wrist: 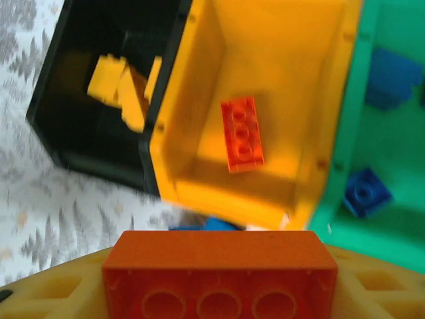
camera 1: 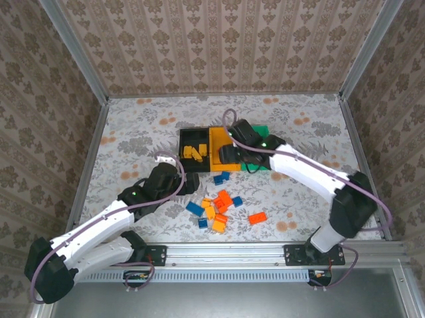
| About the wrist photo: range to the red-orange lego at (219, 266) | 6.4 centimeters |
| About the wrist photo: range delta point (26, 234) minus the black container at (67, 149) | 4.4 centimeters |
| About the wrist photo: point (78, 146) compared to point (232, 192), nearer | point (232, 192) |
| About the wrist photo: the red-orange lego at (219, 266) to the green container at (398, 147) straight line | 22.7 centimeters |
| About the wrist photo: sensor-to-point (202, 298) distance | 6.5 centimeters |
